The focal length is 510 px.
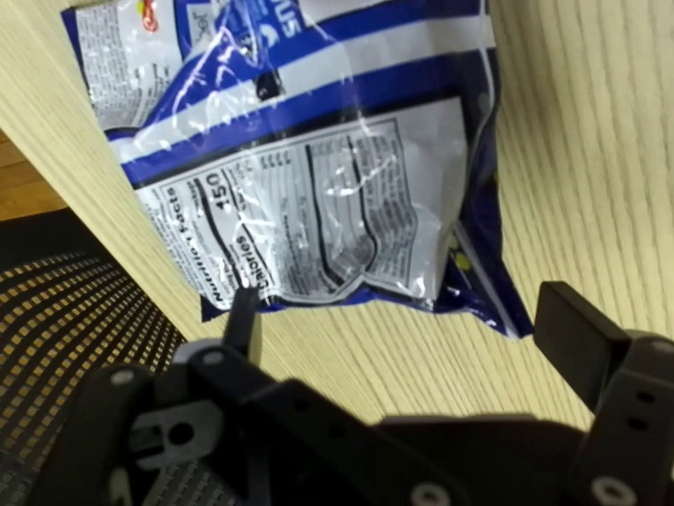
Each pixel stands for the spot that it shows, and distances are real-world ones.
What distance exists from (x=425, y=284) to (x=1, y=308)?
1.551 ft

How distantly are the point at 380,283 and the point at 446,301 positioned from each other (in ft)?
0.061

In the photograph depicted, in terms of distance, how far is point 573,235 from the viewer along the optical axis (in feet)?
0.642

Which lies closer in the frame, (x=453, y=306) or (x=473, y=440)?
(x=473, y=440)

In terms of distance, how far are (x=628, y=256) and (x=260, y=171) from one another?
0.140 metres

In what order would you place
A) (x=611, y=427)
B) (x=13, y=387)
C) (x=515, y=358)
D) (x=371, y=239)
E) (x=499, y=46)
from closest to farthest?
1. (x=611, y=427)
2. (x=371, y=239)
3. (x=499, y=46)
4. (x=515, y=358)
5. (x=13, y=387)

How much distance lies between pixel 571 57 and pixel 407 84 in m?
0.064

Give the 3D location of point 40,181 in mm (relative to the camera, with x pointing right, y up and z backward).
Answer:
(-772, 186, -1284)

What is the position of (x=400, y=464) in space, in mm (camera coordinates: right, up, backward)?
(9, -31, -77)

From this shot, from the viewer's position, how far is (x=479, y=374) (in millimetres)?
263

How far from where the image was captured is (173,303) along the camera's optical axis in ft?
0.916

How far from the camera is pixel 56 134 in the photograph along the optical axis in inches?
8.43

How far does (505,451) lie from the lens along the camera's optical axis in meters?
0.088

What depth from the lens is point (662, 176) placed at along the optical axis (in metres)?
0.174

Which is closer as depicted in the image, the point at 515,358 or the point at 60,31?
the point at 60,31

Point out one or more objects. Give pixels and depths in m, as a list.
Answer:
- bag (298, 197): 0.145 m

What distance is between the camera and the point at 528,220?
0.196m

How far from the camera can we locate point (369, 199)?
13.0 cm
